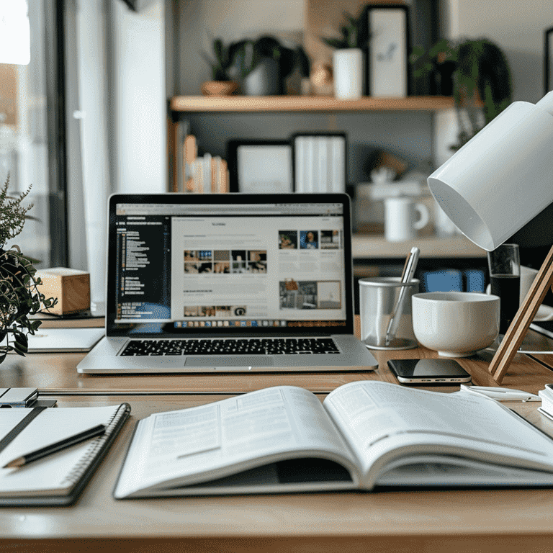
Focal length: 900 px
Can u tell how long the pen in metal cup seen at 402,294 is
About 0.133 m, I think.

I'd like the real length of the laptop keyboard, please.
Around 0.269 m, longest side.

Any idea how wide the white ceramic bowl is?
Approximately 0.105 m.

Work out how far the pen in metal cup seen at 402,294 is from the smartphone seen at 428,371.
Around 0.166 m.

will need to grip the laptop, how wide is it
Probably around 0.326 m.

